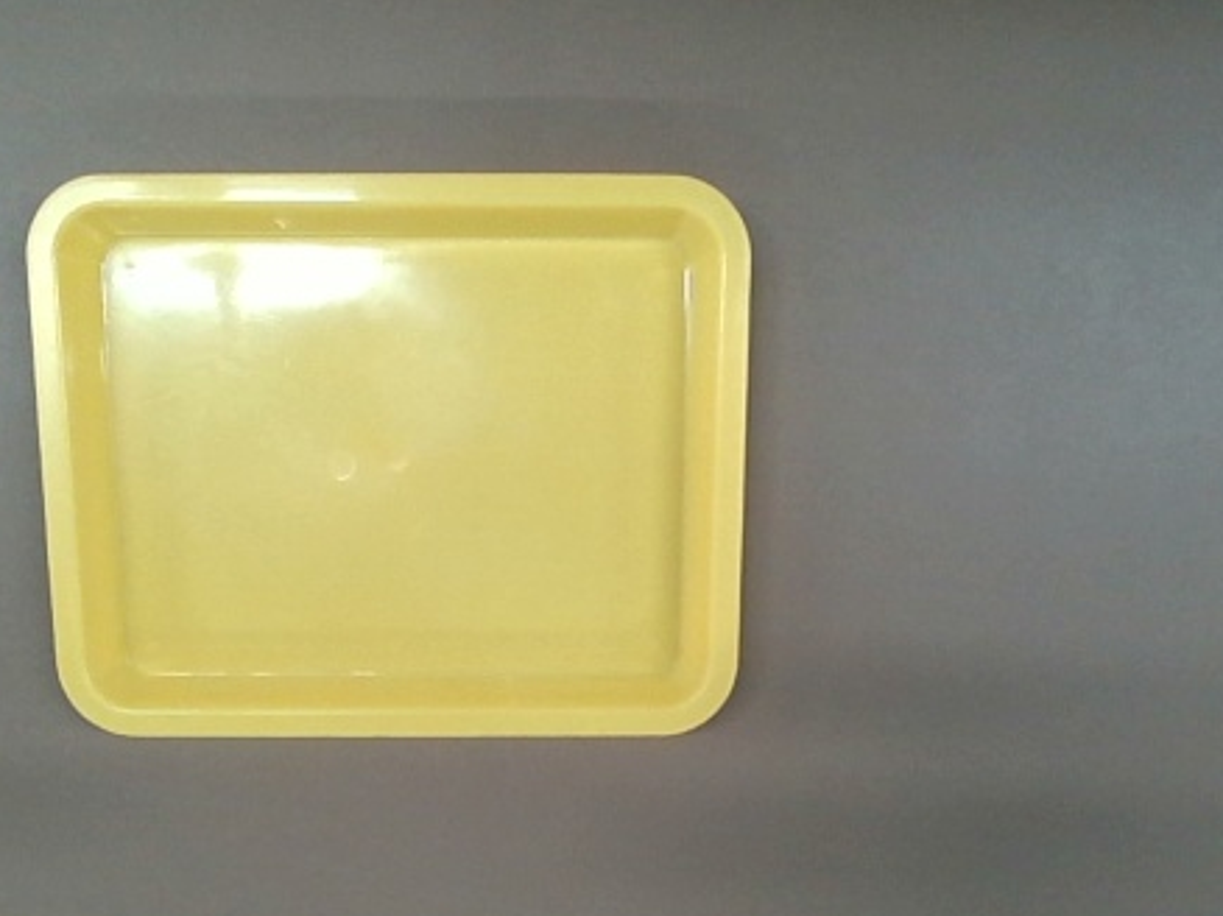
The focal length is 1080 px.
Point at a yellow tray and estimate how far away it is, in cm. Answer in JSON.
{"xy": [395, 439], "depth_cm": 53.4}
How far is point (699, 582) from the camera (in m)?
0.535
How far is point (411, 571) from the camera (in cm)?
54.6
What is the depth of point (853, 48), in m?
0.506
